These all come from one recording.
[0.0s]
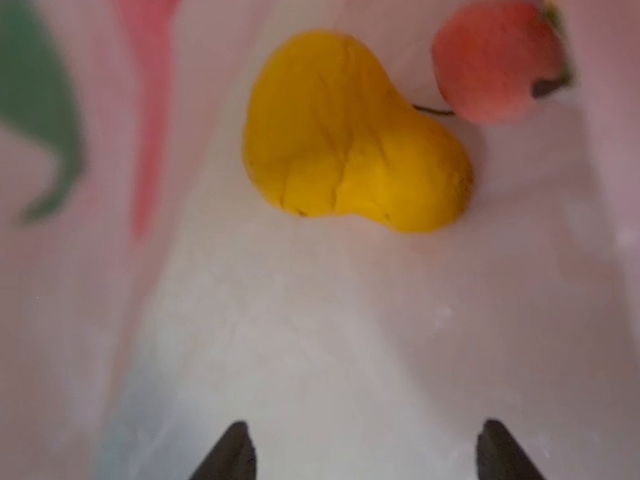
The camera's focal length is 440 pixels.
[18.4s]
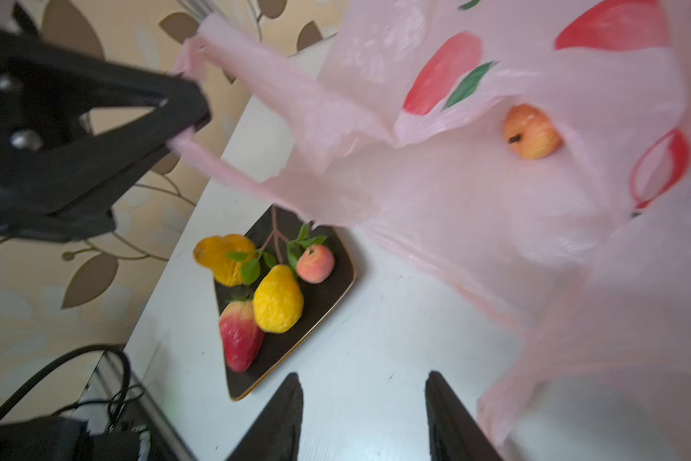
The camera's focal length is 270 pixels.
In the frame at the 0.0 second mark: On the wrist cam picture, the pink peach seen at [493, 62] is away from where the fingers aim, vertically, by 5.9 centimeters up.
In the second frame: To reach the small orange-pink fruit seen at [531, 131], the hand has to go right.
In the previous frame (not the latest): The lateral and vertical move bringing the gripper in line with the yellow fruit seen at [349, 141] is 0.3 centimeters to the left and 3.6 centimeters up.
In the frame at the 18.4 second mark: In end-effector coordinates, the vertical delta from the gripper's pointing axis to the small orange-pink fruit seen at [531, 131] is 6.0 centimeters up.
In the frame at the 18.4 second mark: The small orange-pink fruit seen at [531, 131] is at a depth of 20.5 centimeters.
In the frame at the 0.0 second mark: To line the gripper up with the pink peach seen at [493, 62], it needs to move 4.4 centimeters to the right.
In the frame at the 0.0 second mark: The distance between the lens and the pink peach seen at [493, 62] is 14.2 centimeters.
